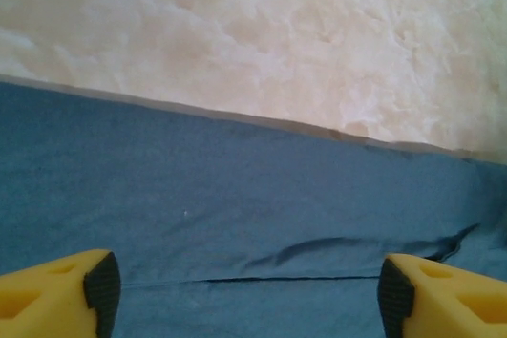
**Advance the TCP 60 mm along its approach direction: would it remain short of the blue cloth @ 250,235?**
yes

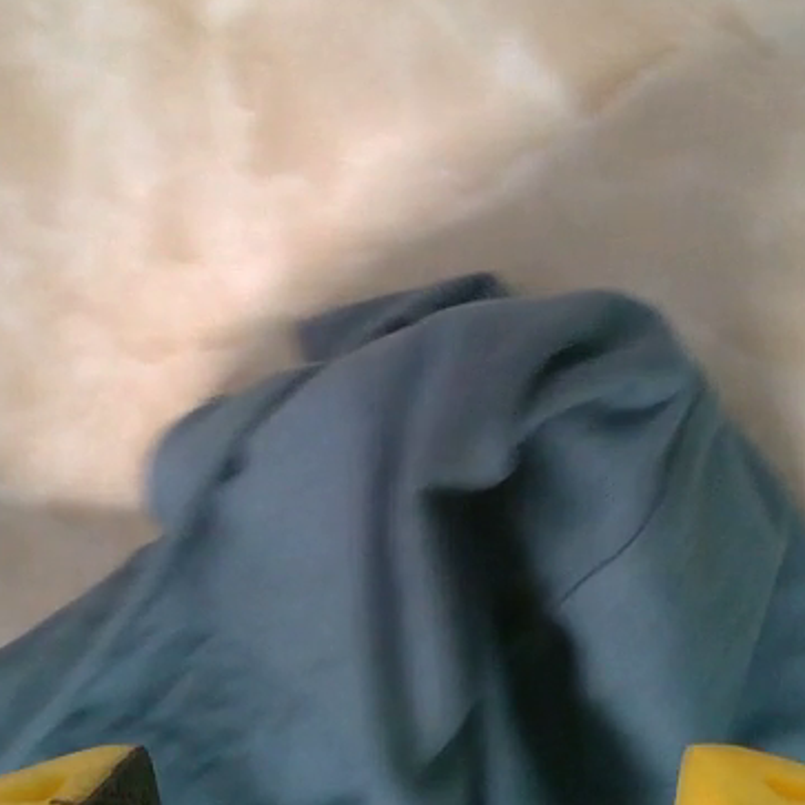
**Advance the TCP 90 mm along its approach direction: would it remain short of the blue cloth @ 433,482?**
no

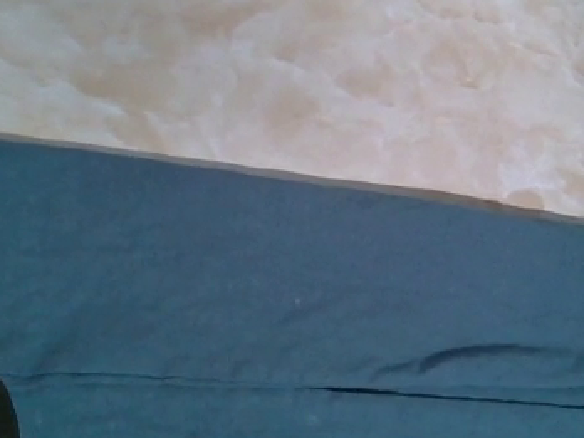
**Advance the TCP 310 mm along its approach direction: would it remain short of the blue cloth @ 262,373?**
no

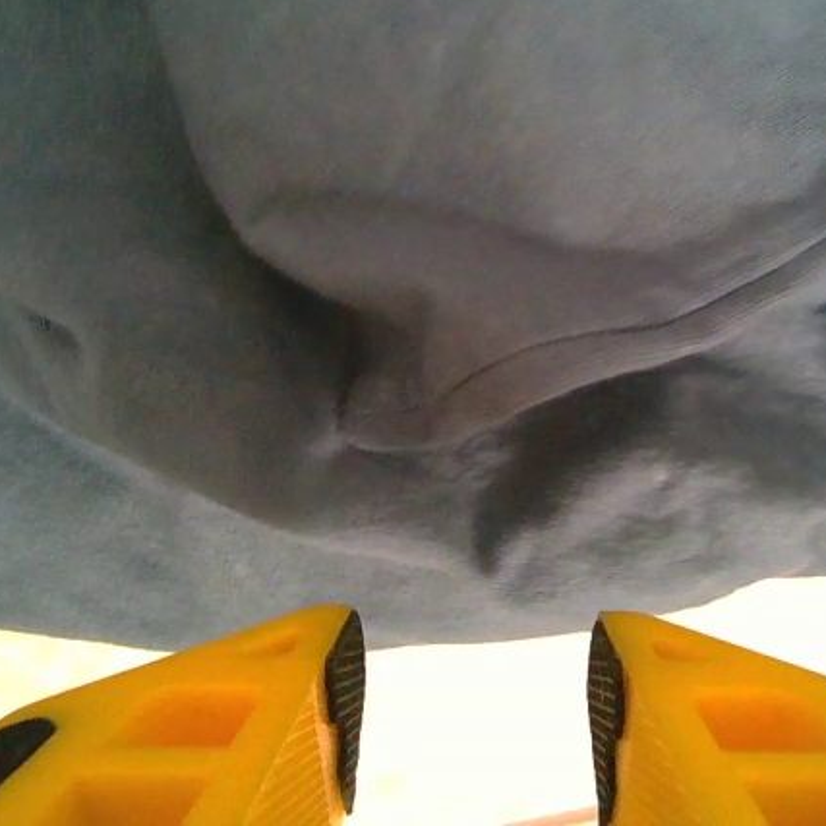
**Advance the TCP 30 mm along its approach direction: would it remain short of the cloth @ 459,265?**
yes

